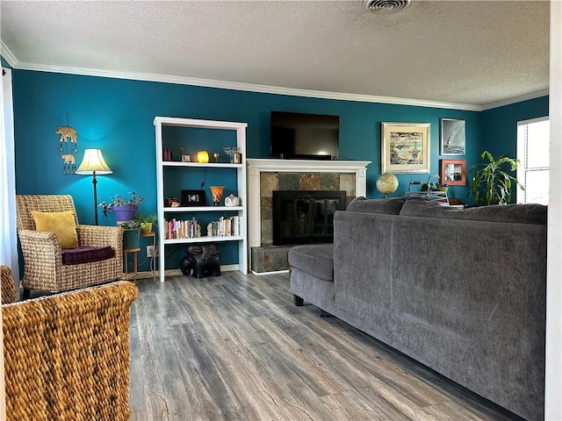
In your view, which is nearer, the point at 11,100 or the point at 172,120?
the point at 11,100

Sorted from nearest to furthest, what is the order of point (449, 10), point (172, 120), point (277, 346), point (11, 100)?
point (277, 346)
point (449, 10)
point (11, 100)
point (172, 120)

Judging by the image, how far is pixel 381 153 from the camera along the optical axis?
20.0 feet

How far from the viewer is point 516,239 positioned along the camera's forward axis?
1.59m

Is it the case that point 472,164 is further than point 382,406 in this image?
Yes

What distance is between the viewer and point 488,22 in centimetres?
335

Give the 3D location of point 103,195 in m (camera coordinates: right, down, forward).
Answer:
(-2.11, -0.18, 4.56)

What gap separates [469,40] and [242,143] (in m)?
2.72

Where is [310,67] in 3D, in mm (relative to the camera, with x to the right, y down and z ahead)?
(339, -1656, 4441)

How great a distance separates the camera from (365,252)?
2.48 metres

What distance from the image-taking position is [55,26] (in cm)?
329

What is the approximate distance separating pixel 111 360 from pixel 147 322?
2.02m

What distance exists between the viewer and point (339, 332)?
2.79 m

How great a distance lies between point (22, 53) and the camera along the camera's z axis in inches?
153

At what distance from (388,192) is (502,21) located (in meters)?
2.91

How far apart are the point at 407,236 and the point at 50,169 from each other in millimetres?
4019

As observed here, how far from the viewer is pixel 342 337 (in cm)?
270

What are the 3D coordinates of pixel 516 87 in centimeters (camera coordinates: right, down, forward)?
(336, -176, 549)

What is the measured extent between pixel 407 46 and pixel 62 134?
3824 millimetres

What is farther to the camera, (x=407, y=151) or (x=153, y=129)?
(x=407, y=151)

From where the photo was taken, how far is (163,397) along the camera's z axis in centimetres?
190

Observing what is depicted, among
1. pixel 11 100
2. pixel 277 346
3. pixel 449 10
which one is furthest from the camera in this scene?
pixel 11 100

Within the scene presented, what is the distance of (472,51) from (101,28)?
11.9 ft
